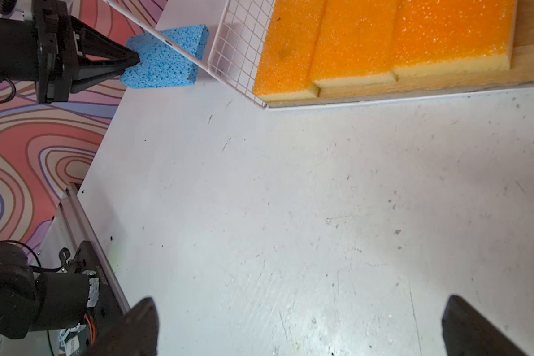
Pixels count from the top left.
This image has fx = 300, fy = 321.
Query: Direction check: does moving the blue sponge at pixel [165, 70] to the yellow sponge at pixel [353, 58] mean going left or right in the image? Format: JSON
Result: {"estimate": "right"}
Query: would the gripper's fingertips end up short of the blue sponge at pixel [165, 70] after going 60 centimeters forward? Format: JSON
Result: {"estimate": false}
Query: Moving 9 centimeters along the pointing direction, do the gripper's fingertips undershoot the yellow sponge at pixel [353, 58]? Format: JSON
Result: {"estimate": true}
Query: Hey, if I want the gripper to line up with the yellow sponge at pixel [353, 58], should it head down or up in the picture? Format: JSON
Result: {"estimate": "up"}
